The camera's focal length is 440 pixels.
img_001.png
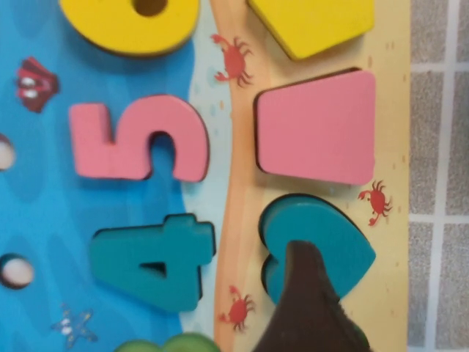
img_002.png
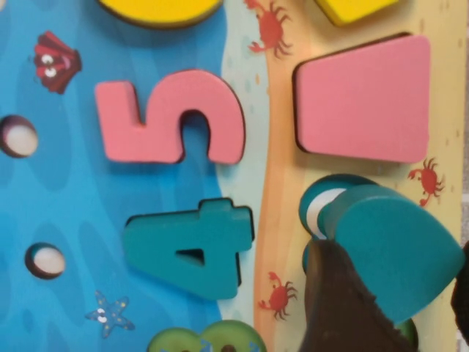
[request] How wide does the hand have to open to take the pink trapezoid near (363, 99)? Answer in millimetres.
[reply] 34 millimeters
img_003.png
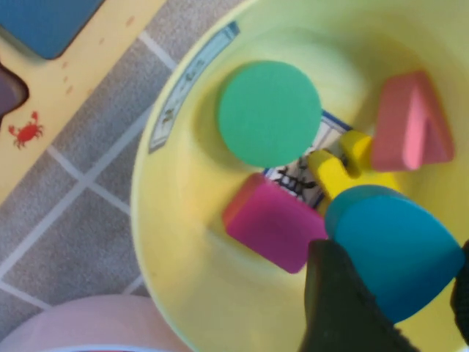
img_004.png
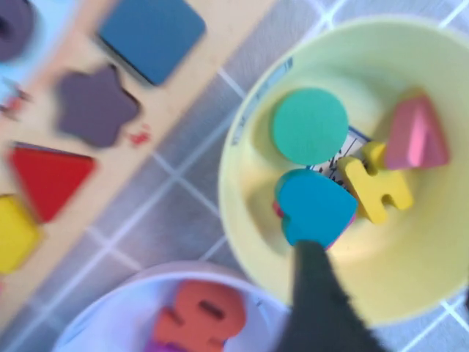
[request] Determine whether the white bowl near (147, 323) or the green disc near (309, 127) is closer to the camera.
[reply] The green disc
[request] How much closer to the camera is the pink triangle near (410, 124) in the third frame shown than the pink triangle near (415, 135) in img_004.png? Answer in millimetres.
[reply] 56 millimeters
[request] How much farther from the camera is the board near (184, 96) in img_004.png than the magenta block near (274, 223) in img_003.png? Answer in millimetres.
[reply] 56 millimeters
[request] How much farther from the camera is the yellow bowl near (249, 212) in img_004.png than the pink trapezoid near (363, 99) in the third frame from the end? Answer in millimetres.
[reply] 102 millimeters
